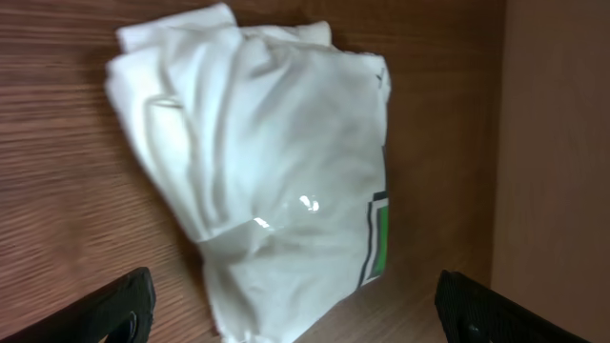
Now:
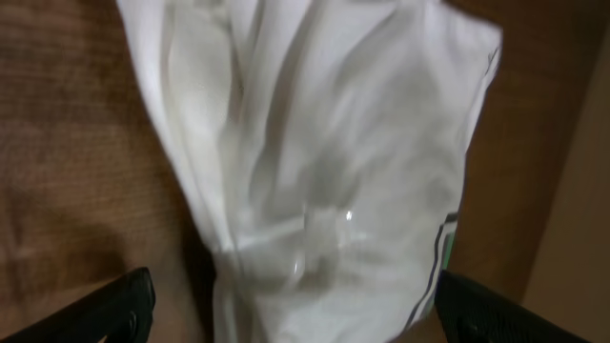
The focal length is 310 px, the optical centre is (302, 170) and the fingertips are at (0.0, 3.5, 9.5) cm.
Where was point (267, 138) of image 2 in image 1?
[215, 167]
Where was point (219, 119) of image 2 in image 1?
[184, 161]
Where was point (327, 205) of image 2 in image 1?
[266, 201]
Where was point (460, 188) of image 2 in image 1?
[382, 173]
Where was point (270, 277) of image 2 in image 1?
[235, 252]
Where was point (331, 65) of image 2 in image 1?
[248, 114]
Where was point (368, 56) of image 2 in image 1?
[274, 101]
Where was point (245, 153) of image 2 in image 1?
[202, 177]
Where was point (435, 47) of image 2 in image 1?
[328, 80]
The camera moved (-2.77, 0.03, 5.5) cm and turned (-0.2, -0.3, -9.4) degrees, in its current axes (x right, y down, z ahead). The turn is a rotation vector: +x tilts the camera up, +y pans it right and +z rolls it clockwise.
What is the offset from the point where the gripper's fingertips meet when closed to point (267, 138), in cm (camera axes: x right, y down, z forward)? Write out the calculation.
Same point in image 1: (215, 167)
Lens distortion: small
With the camera's turn undone = (215, 167) rotated by (0.2, 0.3, 9.4) degrees = (218, 152)
Parallax in x = 218 - 267 = -49 px
Pixels from centre = 218 - 302 = -84 px
Depth = (focal length × move right - pixels from centre × move ahead) / parallax = (310 × (-2.77) - (-84) × 5.5) / (-49) = (-858.7 - (-462)) / (-49) = -396.7 / (-49) = 8.1 cm
Right of the camera = (x - centre x) × depth / focal length = (267 - 302) × 8.1 / 310 = -0.9 cm
Down from the camera = (y - centre y) × depth / focal length = (138 - 170) × 8.1 / 310 = -0.8 cm
From the fingertips = (right, down, depth) - fingertips = (-0.9, -0.8, 8.1) - (0.0, 3.5, 9.5) = (-0.9, -4.3, -1.4) cm
Would closing now pinch that exact spot? no
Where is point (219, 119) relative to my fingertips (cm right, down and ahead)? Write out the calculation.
Same point in image 1: (184, 161)
Lens distortion: small
With the camera's turn undone = (184, 161) rotated by (0.2, 0.3, 9.4) degrees = (189, 141)
Parallax in x = 189 - 219 = -30 px
Pixels from centre = 189 - 302 = -113 px
Depth = (focal length × move right - pixels from centre × move ahead) / parallax = (310 × (-2.77) - (-113) × 5.5) / (-30) = (-858.7 - (-621.5)) / (-30) = -237.2 / (-30) = 7.9 cm
Right of the camera = (x - centre x) × depth / focal length = (219 - 302) × 7.9 / 310 = -2.1 cm
Down from the camera = (y - centre y) × depth / focal length = (119 - 170) × 7.9 / 310 = -1.3 cm
From the fingertips = (right, down, depth) - fingertips = (-2.1, -1.3, 7.9) - (0.0, 3.5, 9.5) = (-2.1, -4.8, -1.6) cm
Would closing now pinch that exact spot? no
